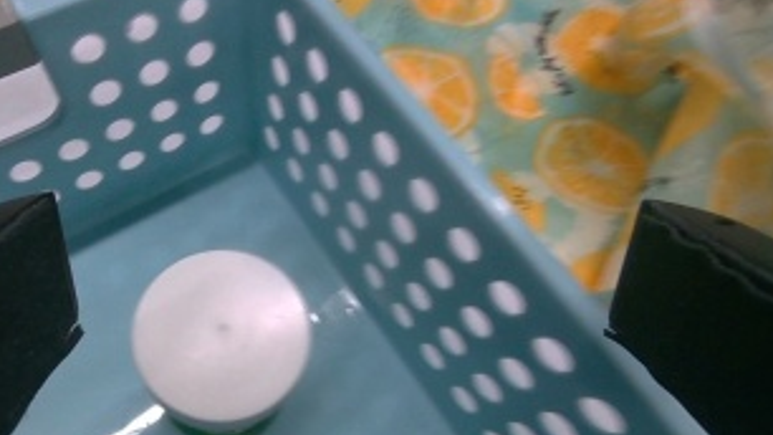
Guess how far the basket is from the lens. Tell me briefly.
About 139 millimetres.

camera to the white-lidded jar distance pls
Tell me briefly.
124 millimetres, roughly.

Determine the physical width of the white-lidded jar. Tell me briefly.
40 millimetres

